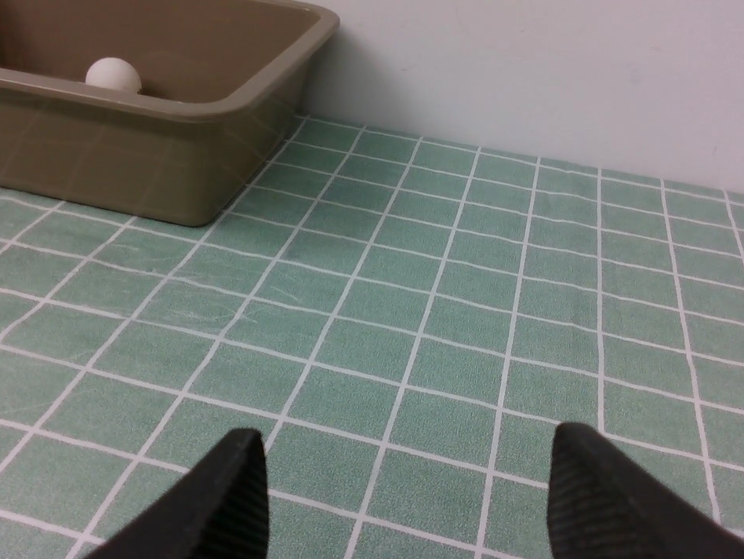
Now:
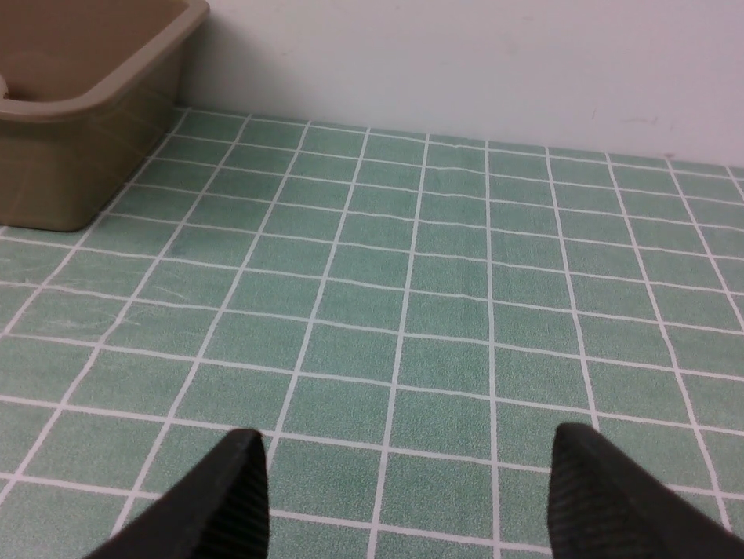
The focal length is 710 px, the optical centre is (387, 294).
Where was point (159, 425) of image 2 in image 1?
[273, 422]
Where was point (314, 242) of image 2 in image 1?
[424, 257]
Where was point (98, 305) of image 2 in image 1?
[219, 300]
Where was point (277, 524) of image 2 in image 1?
[383, 534]
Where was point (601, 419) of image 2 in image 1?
[715, 467]
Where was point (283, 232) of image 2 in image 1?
[393, 244]
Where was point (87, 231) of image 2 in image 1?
[210, 227]
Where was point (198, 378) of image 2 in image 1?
[310, 380]
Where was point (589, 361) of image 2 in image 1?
[703, 405]
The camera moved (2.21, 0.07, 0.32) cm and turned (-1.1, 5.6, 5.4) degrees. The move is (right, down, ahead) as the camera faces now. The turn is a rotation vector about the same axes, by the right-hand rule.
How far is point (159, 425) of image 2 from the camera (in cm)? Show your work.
In image 1: (273, 422)
Lens distortion: small
Without the rotation = (273, 422) rotated by (1.1, -5.6, -5.4) degrees = (213, 424)
Disparity in x = 213 - 159 = 54 px
Pixels from centre = 213 - 387 = -174 px
Depth = (focal length * move right - pixels from centre * move ahead) / disparity = (710 * 2.21 - (-174) * 0.32) / 54 = (1569.1 - (-55.68)) / 54 = 1624.78 / 54 = 30.1 cm
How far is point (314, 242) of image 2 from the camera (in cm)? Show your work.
In image 1: (424, 257)
Lens distortion: small
Without the rotation = (424, 257) rotated by (1.1, -5.6, -5.4) degrees = (350, 243)
Disparity in x = 350 - 314 = 36 px
Pixels from centre = 350 - 387 = -37 px
Depth = (focal length * move right - pixels from centre * move ahead) / disparity = (710 * 2.21 - (-37) * 0.32) / 36 = (1569.1 - (-11.84)) / 36 = 1580.94 / 36 = 43.9 cm
